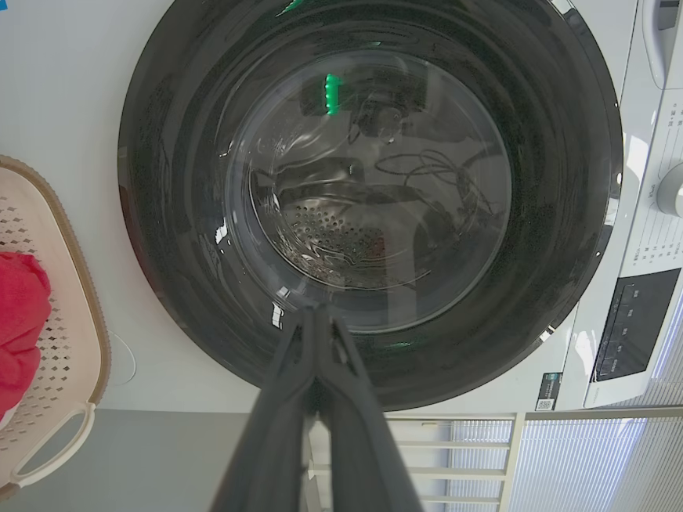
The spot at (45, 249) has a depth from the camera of 372 millimeters.
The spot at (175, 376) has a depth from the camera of 484 millimeters.
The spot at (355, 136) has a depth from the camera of 379 millimeters.
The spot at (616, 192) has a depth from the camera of 320 millimeters.
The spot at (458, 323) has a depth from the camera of 395 millimeters.
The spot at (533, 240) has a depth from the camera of 356 millimeters.
